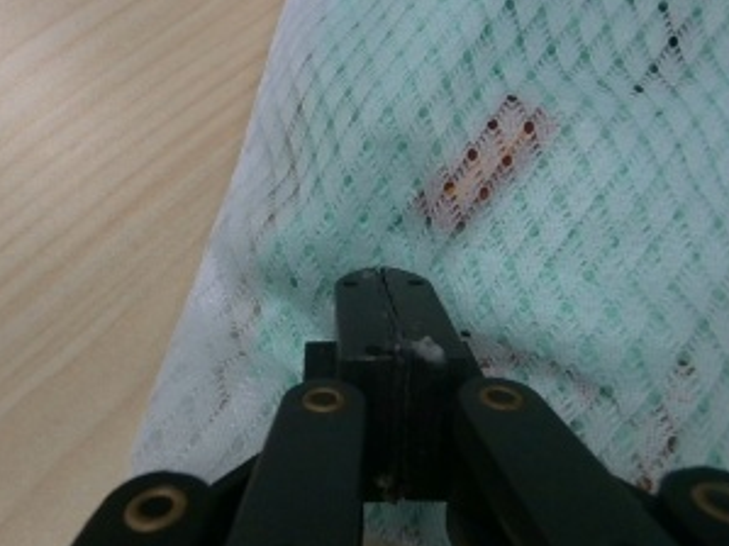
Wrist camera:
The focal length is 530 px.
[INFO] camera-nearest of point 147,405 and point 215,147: Point 147,405
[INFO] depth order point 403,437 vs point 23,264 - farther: Point 23,264
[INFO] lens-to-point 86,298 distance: 12.5 centimetres
